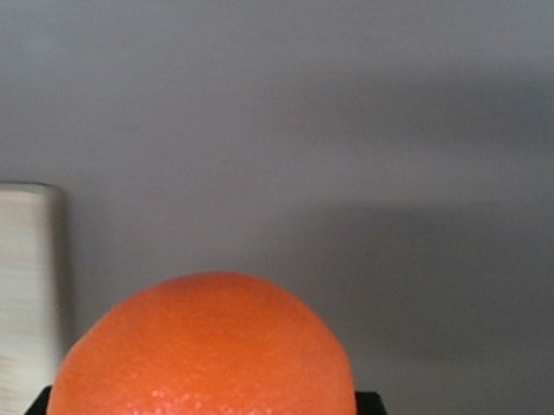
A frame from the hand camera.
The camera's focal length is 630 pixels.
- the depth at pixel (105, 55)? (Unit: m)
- 0.277 metres
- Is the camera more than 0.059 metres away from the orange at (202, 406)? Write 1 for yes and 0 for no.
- 1
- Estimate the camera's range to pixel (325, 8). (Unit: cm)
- 27.1 centimetres
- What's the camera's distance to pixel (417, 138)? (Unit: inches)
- 11.3 inches
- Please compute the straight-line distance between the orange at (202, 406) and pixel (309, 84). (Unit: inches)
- 7.4 inches
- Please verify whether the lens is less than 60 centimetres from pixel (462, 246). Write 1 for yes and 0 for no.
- 1
